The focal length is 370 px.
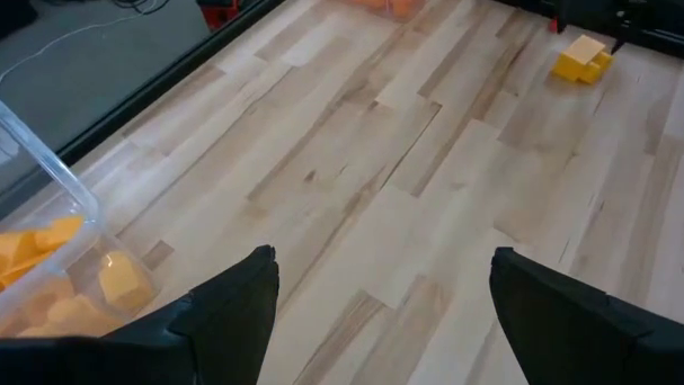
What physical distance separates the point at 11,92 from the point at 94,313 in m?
2.145

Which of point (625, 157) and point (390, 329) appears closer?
point (390, 329)

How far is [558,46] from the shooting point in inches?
22.23

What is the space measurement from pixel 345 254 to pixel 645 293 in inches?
12.21

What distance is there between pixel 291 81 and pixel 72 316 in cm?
39.3

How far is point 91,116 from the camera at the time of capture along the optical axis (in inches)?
68.21

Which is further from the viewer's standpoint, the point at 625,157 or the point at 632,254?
the point at 625,157

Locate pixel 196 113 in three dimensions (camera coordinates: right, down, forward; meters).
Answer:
(-0.207, -0.113, 0.528)

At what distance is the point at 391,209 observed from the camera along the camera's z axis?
42.7cm

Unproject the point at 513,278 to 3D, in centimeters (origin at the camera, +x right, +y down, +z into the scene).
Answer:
(4.3, 2.2, 8.9)

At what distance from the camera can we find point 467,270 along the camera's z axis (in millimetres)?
382

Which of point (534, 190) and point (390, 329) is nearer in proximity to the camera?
point (390, 329)

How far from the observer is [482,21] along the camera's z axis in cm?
60.7

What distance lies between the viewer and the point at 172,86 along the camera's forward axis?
0.562m

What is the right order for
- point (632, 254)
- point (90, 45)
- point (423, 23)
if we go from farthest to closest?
point (90, 45), point (423, 23), point (632, 254)

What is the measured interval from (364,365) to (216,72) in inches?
18.53

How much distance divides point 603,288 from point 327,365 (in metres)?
0.291

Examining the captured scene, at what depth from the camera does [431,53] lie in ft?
1.870

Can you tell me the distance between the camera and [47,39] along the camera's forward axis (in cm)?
207.1

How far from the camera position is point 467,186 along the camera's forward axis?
43.8 centimetres

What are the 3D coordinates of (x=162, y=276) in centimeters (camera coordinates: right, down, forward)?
(-19.4, 9.1, 39.8)

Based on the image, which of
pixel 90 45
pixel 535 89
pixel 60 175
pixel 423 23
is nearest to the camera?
pixel 60 175

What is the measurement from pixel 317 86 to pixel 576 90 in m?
0.374
